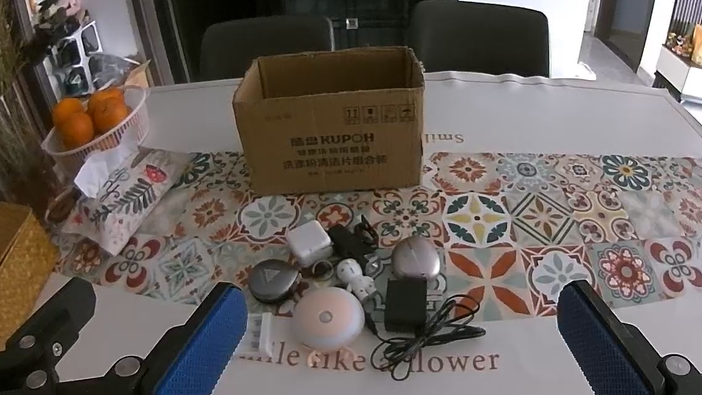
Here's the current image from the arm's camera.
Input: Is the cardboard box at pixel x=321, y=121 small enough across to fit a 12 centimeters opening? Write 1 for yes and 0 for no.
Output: 0
